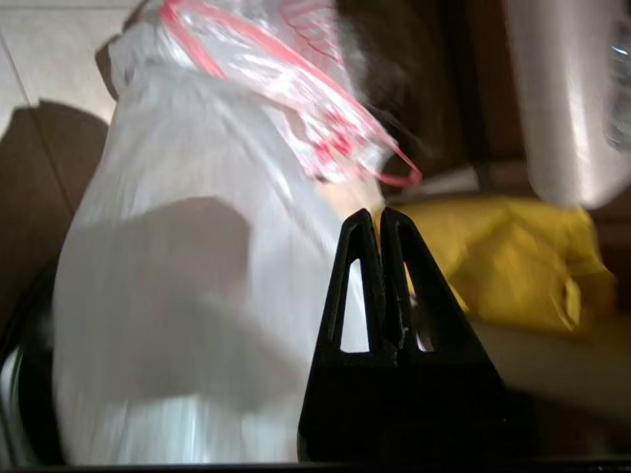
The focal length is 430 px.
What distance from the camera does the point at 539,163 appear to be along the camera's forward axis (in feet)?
1.602

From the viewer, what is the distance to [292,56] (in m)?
0.537

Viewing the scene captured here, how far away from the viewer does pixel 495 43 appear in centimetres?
57.8

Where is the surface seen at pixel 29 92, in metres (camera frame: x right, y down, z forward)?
(-0.327, -0.165, 0.502)

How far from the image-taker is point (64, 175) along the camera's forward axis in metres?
0.522

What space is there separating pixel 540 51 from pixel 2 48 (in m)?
0.594

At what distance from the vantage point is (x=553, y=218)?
0.530 m

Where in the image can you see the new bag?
(180, 263)

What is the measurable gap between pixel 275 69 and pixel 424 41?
33.3 centimetres

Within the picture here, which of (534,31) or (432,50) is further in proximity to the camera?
(432,50)

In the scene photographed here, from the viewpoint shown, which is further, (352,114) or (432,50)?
(432,50)

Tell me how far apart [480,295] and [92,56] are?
62.8 cm

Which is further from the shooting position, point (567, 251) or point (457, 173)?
point (457, 173)

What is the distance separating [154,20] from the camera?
0.453 m

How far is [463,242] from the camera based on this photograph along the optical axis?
0.643 metres

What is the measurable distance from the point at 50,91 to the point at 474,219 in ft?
1.875

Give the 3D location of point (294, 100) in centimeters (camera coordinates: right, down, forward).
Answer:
(-2.8, -17.4, 54.9)

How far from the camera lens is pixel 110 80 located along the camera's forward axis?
537 mm
